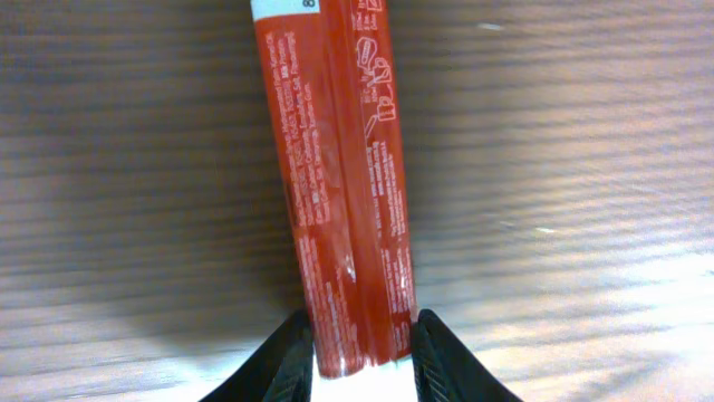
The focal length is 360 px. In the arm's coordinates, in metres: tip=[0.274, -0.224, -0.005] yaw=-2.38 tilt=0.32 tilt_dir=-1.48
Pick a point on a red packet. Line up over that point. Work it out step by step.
Red packet: at (324, 38)
Where the gripper would land: (356, 330)
Offset right in the image ≈ -0.009 m
Offset up in the image ≈ 0.071 m
Image right, in the arm's axes = (cos(yaw), sin(yaw)) = (cos(-2.38), sin(-2.38)) = (-0.724, -0.690)
Image up, in the arm's axes = (-sin(yaw), cos(yaw)) = (0.690, -0.724)
Move = offset right × image right + offset up × image up = -0.009 × (-0.724, -0.690) + 0.071 × (0.690, -0.724) = (0.056, -0.045) m
Target = tip + move = (0.274, -0.224) + (0.056, -0.045) = (0.330, -0.269) m
Length of the move = √(0.056² + (-0.045)²) = 0.072 m
Lined up to begin with (within 0.02 m)? 0.072 ≥ 0.02, so no
